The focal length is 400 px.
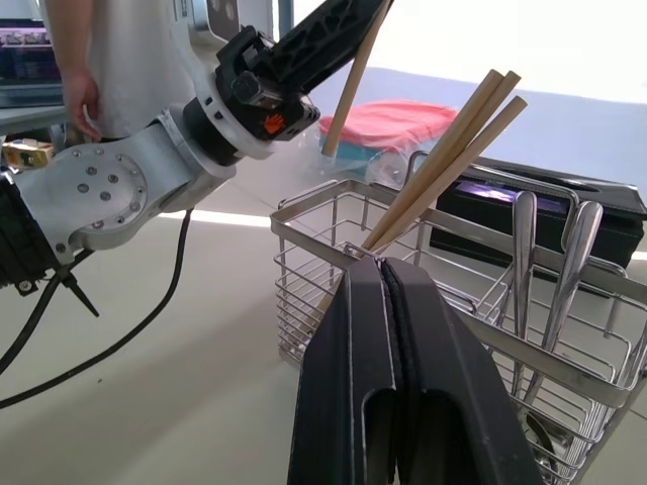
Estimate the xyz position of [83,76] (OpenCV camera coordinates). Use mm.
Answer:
(-510, -358, 843)

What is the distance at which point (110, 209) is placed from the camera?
0.221 meters

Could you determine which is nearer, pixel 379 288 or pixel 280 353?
pixel 379 288

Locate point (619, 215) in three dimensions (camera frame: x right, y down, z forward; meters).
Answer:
(0.322, -0.029, 0.426)

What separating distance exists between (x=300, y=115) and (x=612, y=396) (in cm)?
19.1

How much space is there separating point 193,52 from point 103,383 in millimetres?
254

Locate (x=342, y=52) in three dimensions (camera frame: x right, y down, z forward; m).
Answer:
(0.010, -0.093, 0.192)

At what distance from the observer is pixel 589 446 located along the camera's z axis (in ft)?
0.656

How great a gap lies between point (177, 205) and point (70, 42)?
80.9cm

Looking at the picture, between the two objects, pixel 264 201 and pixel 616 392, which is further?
pixel 264 201

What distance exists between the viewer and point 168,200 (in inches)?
9.45

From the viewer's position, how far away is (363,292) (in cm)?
7.6

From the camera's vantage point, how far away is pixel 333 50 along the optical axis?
0.628ft

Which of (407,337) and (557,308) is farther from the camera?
(557,308)

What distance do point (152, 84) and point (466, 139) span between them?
2.841 feet

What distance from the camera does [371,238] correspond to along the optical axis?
10.22 inches

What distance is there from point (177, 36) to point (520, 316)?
0.788 feet

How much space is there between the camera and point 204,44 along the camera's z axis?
0.686ft

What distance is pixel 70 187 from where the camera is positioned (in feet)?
0.700

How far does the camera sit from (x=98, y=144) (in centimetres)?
22.0

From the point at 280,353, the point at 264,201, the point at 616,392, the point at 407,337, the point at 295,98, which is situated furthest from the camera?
the point at 264,201

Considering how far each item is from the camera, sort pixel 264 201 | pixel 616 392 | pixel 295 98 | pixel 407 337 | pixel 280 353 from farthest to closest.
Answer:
pixel 264 201
pixel 280 353
pixel 295 98
pixel 616 392
pixel 407 337

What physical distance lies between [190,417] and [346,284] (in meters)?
0.263
